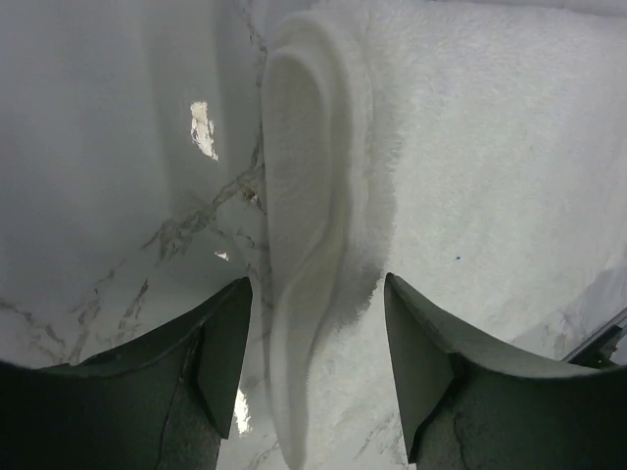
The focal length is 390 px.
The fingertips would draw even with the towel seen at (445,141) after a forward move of 6.2 cm.
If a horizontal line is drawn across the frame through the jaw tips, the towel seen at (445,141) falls above it.
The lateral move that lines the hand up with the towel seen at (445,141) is 5.8 cm right.
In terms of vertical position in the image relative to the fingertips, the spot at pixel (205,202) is further up.
